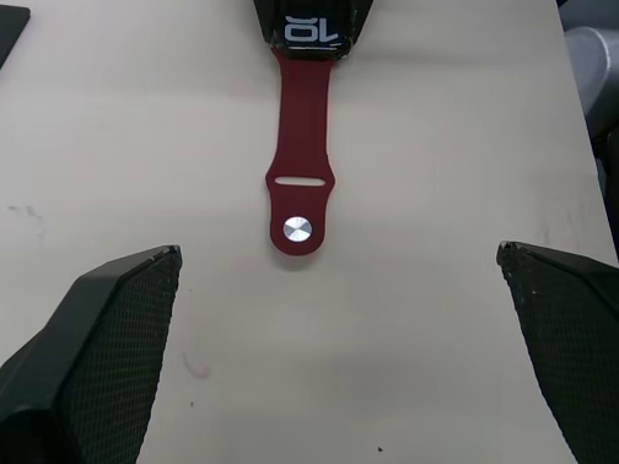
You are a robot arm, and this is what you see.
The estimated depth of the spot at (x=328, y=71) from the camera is 0.206m.
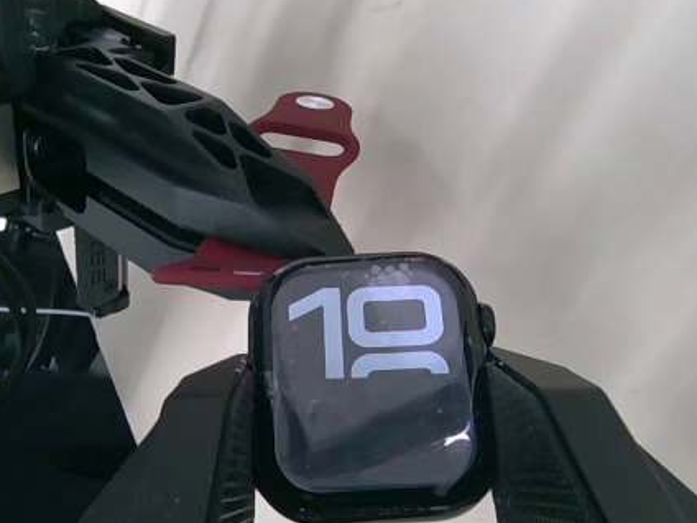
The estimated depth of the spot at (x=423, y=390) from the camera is 0.093m.
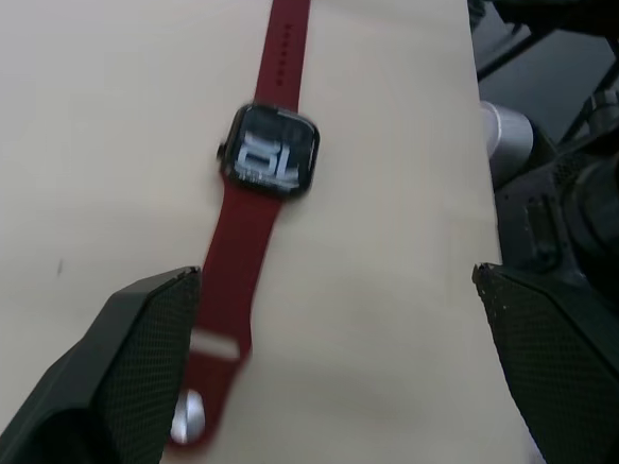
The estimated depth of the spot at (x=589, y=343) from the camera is 0.065m.
